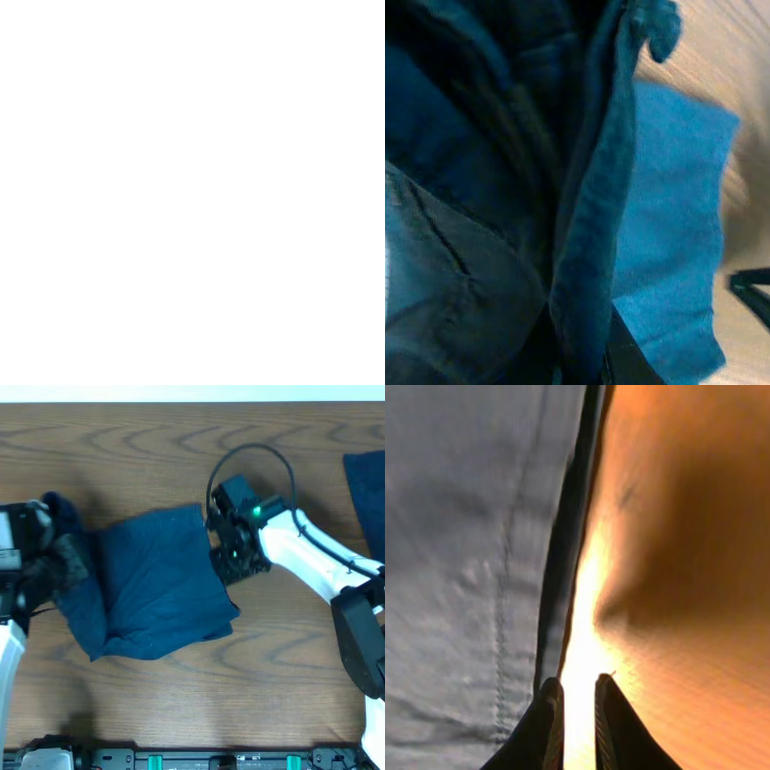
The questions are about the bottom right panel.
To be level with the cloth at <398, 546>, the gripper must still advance 36 mm.
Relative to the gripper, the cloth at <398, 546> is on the left.
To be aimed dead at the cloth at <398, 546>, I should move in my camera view up.
